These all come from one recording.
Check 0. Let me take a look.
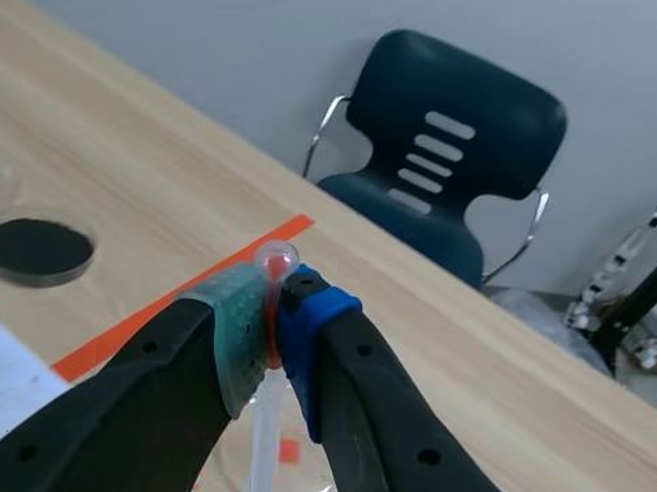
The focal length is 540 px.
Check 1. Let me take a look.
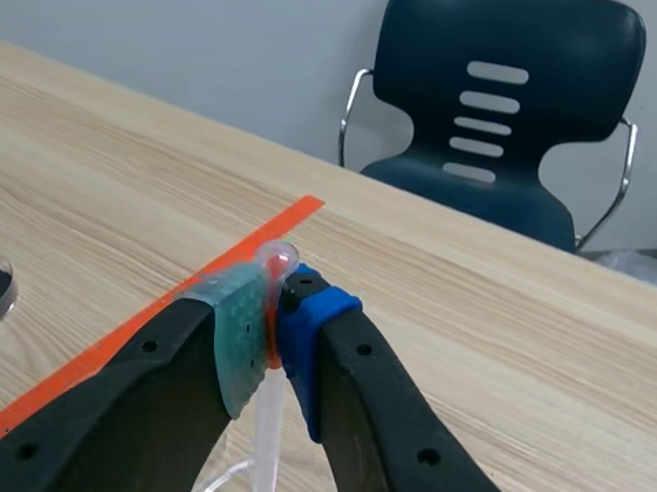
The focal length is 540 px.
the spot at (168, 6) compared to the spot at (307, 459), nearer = The spot at (307, 459).
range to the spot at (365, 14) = 41.1 inches.
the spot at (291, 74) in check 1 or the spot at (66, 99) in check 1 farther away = The spot at (291, 74) in check 1.
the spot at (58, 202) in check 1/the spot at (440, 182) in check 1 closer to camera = The spot at (58, 202) in check 1.
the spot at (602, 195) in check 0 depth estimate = 60.0 inches.
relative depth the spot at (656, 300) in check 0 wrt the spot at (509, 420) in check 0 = 47.0 inches.
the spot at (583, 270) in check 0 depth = 69.0 inches.
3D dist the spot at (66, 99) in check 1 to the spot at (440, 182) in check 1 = 28.8 inches.
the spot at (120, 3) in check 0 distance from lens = 43.2 inches.
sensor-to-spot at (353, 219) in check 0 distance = 25.3 inches.
